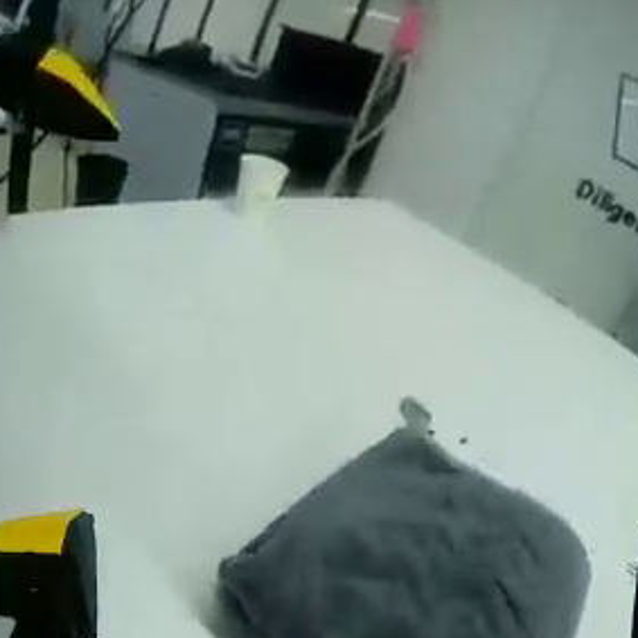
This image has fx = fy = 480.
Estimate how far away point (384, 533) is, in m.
0.234
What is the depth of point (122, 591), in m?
0.195
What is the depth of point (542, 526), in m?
0.248
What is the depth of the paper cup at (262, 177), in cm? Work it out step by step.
True size: about 8.7 cm
Endpoints: (257, 214), (265, 156)
Apparent size = sqrt((265 - 257)^2 + (214 - 156)^2) = 59 px
Depth = focal length * true size / apparent size = 480 * 8.7 / 59 = 70.8 cm
